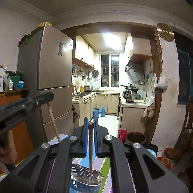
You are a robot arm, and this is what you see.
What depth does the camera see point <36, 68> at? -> Maybe 28.0in.
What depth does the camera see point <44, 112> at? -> Maybe 31.2in.
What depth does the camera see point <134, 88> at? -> Maybe 76.9in.
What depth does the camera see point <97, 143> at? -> Maybe 2.8in.
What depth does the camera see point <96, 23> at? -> Maybe 43.6in.
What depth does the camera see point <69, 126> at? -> Maybe 48.4in.
